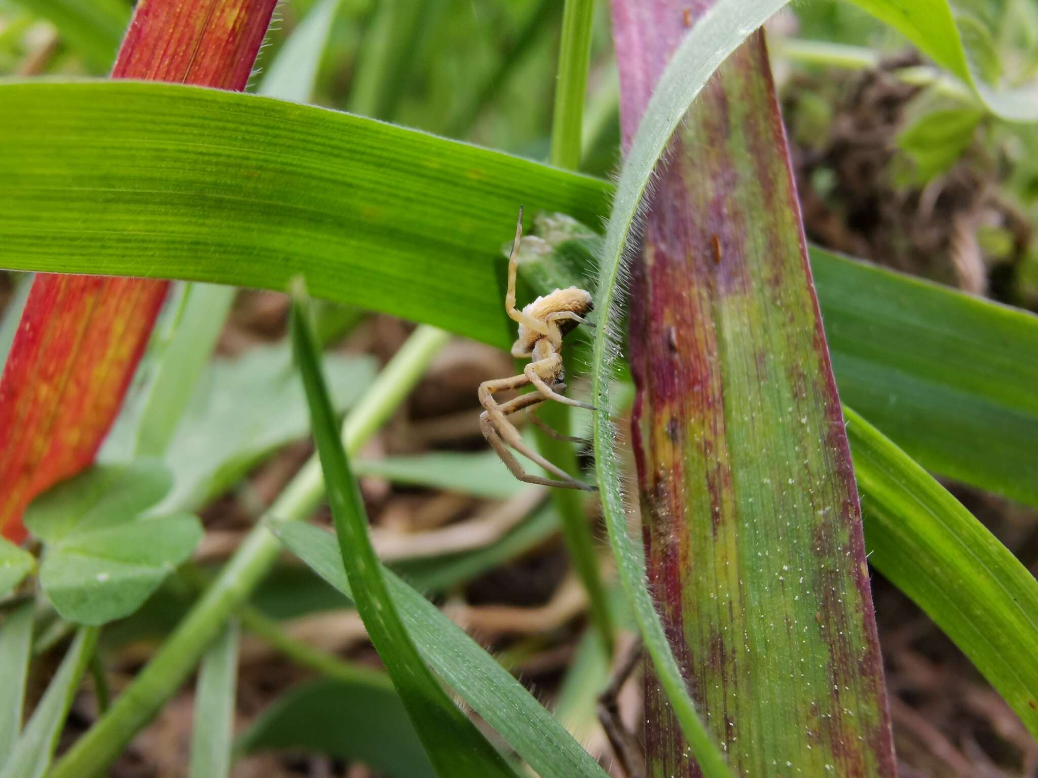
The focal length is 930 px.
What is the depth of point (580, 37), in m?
0.04
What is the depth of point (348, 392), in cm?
7.3
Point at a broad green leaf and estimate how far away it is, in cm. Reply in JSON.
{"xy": [472, 250], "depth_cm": 4.5}
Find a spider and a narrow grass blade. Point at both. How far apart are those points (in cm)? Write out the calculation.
Spider: at (535, 375), depth ≈ 4.9 cm
Narrow grass blade: at (182, 364), depth ≈ 6.0 cm
Difference in the image plane ≈ 2.3 cm
Depth difference = 6.0 - 4.9 = 1.1 cm
Distance = sqrt(difference in the image plane^2 + depth difference^2) = sqrt(2.3^2 + 1.1^2) = 2.5 cm
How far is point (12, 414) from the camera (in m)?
0.04
